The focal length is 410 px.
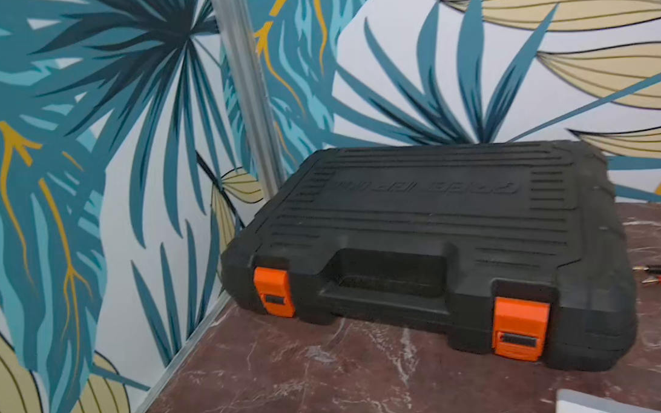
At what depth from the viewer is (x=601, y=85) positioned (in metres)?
0.492

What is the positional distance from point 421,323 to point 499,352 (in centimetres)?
6.6

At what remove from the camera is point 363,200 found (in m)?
0.463

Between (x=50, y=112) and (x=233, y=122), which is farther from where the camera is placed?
(x=233, y=122)

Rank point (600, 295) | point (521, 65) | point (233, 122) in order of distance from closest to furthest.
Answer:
1. point (600, 295)
2. point (521, 65)
3. point (233, 122)

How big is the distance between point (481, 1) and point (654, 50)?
182mm

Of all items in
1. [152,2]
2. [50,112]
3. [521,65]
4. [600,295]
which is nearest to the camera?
[600,295]

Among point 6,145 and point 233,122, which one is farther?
point 233,122

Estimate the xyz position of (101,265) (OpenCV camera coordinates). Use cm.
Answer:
(-22.7, 5.5, 38.4)

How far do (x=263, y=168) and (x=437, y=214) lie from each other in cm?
33.3

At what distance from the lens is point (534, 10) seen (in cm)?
48.3

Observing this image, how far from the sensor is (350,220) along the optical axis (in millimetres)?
430

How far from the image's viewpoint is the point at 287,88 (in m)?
0.612

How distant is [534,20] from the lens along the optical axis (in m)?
0.486

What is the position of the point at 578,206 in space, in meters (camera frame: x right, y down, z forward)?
(0.223, 0.003, 0.385)

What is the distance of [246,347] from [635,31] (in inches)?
19.90

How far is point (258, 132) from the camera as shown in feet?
2.057

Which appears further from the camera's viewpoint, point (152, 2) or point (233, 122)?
point (233, 122)

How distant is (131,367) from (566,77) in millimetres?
573

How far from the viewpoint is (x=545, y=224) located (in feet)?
1.211

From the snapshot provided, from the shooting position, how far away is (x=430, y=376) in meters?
0.344

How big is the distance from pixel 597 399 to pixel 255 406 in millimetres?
272

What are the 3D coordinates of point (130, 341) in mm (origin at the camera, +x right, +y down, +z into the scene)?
(-218, 138, 414)
